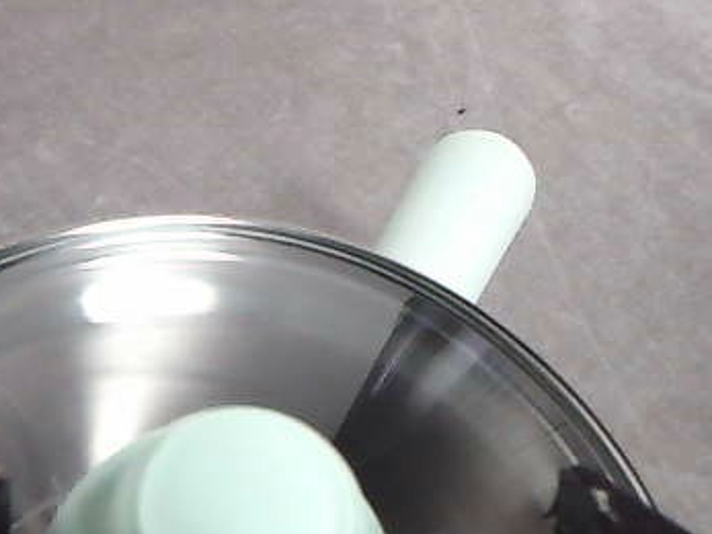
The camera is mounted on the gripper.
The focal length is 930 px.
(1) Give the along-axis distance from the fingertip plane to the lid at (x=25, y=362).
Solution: About 2.0 in along the axis.
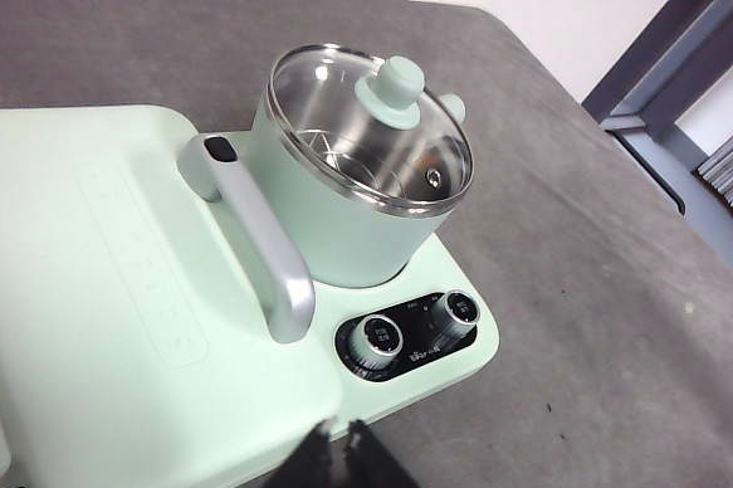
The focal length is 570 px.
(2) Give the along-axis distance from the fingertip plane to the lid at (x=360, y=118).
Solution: About 11.9 in along the axis.
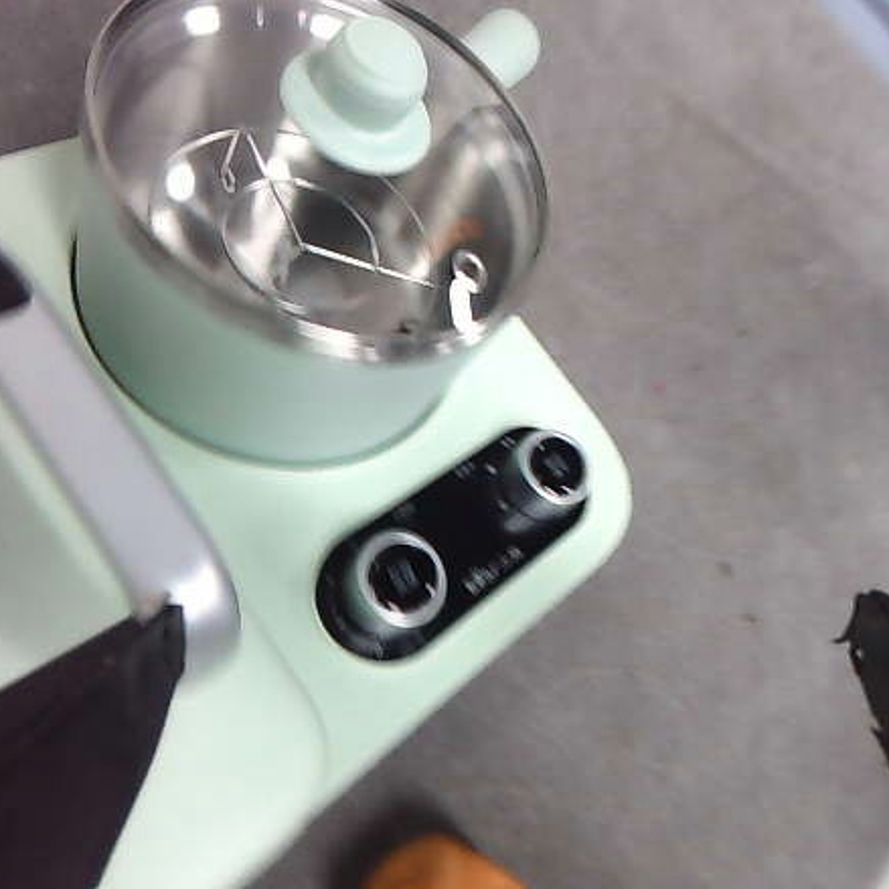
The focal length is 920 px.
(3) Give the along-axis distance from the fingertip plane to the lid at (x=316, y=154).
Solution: About 8.4 in along the axis.
